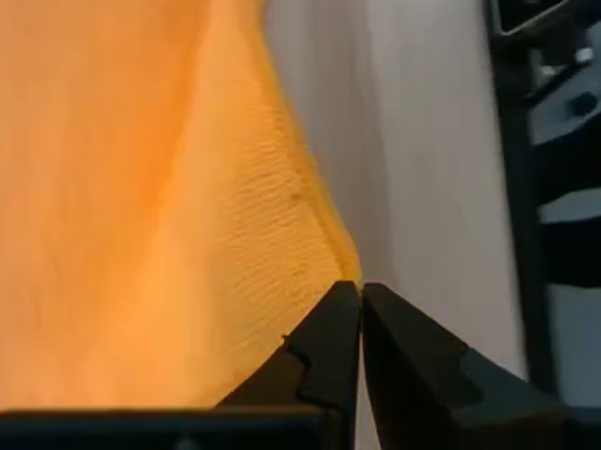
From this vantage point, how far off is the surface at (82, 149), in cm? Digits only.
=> 17.4
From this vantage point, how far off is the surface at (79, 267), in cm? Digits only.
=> 17.0
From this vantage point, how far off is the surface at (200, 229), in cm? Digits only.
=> 17.2
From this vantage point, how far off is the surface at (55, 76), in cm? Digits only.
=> 17.4
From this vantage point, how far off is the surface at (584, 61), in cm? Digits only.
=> 21.3
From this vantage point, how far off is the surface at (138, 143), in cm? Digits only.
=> 17.9
